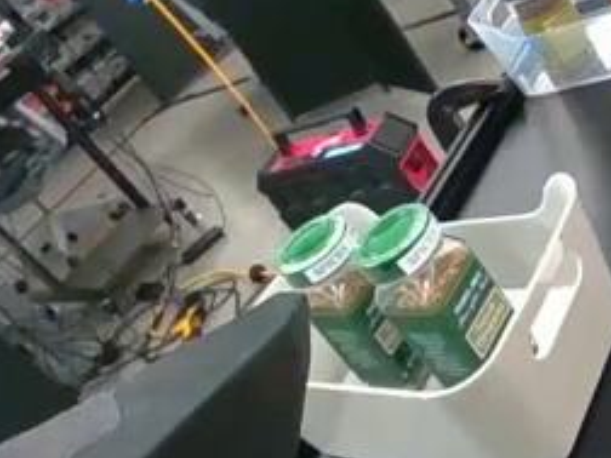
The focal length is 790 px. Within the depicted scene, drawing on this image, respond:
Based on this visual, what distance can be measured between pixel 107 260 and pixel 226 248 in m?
0.669

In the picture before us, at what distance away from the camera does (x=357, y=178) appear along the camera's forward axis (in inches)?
82.52

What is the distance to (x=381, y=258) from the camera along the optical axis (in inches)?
14.53

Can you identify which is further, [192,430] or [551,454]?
[551,454]

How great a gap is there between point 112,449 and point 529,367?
0.287m

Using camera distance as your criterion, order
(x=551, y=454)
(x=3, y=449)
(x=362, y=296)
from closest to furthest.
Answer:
(x=3, y=449), (x=551, y=454), (x=362, y=296)

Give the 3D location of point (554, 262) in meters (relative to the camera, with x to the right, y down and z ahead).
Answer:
(0.112, 0.016, 0.341)

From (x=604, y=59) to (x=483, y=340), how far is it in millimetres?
303

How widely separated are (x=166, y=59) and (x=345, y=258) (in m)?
4.953

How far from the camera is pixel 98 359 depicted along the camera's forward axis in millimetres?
3058

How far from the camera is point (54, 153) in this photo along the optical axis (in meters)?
3.973

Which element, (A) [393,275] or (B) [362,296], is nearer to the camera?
(A) [393,275]

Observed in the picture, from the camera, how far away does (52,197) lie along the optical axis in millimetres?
4484

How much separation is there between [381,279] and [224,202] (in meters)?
3.210

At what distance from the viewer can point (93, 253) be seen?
3.764 metres

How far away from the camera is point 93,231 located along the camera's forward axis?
4038mm

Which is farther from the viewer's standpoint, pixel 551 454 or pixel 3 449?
pixel 551 454

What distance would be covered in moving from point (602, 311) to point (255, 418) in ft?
1.062

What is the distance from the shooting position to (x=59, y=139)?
13.101 ft

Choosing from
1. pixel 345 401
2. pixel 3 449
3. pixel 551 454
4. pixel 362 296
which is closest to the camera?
pixel 3 449

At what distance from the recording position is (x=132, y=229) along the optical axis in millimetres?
3703

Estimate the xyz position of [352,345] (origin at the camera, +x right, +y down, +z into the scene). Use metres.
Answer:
(0.028, 0.064, 0.439)

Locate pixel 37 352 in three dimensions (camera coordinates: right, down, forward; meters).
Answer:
(-0.880, 0.413, 2.883)
